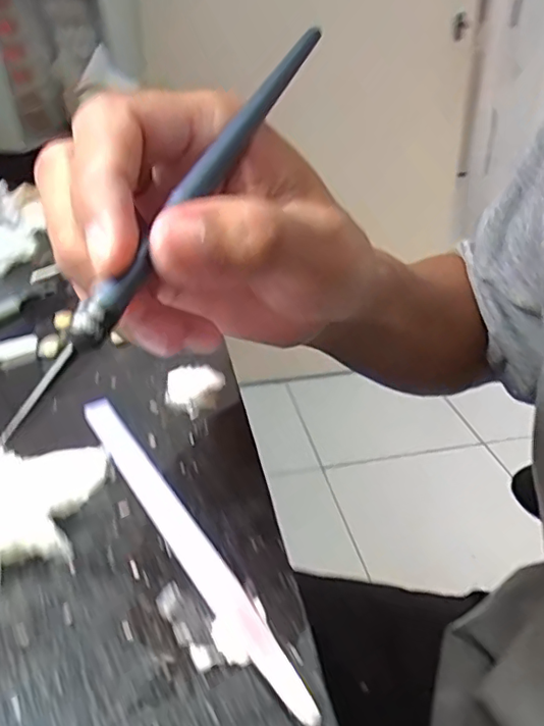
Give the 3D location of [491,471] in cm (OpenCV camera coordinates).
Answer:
(52.3, 25.8, 140.9)

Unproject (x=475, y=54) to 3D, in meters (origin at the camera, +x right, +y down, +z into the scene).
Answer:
(0.470, -0.713, 1.344)

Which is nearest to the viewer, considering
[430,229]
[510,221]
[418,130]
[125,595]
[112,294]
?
[112,294]

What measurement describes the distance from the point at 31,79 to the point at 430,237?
42.00 inches

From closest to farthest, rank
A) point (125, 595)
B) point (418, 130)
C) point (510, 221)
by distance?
point (125, 595) → point (510, 221) → point (418, 130)

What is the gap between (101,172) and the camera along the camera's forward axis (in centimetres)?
13.4

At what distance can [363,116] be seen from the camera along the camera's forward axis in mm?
1245

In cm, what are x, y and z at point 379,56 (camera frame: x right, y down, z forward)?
(22.6, -64.5, 121.9)

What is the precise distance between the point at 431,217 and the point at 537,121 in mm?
349

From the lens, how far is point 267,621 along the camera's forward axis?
14.7cm

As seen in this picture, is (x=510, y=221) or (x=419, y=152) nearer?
(x=510, y=221)

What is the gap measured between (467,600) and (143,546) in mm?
409

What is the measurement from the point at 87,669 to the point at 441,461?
135.6 cm

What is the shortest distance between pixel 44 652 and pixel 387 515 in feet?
4.289

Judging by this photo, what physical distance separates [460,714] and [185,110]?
38.0cm

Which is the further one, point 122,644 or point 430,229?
point 430,229

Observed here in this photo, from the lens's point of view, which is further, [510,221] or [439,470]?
[439,470]

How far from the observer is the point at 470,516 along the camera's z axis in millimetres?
1401

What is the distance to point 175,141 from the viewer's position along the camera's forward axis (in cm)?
15.7

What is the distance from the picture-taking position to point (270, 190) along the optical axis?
0.176 m

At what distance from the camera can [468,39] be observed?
1.320 m

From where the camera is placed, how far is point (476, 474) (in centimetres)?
140.3

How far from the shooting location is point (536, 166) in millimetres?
315
